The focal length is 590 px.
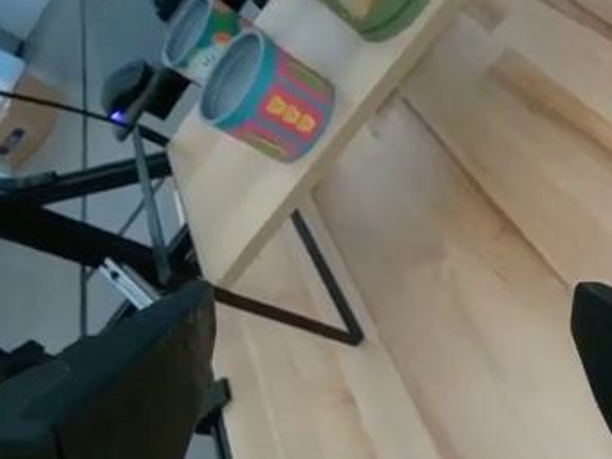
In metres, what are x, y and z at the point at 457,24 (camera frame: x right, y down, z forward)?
(0.141, -0.190, 0.527)

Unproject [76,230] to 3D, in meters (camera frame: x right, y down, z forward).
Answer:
(-0.236, 0.000, 0.627)

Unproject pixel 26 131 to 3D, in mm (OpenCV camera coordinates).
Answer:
(-2184, -777, 4729)

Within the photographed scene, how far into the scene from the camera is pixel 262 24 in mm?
485

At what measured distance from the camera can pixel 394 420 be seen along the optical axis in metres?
0.43

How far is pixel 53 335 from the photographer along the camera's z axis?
3.33 m

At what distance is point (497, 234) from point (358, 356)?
0.492ft

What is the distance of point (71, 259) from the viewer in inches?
25.26

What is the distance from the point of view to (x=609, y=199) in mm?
360

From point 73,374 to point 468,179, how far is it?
16.40 inches

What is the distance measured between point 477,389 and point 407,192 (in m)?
0.18

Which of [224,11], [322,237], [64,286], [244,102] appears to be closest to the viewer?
[244,102]

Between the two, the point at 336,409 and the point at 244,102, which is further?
the point at 336,409

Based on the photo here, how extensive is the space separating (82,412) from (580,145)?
39.5 cm

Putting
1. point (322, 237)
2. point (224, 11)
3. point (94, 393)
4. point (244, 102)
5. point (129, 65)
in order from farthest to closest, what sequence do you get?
1. point (129, 65)
2. point (322, 237)
3. point (224, 11)
4. point (244, 102)
5. point (94, 393)

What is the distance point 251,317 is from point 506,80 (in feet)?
1.09

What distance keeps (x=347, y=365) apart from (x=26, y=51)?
5.93m

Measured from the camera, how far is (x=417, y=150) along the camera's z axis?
509 mm

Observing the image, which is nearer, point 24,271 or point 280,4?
point 280,4

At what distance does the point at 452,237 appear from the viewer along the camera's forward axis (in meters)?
0.45

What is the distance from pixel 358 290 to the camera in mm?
503

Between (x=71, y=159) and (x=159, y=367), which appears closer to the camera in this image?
(x=159, y=367)

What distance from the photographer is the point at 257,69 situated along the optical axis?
34.3 cm
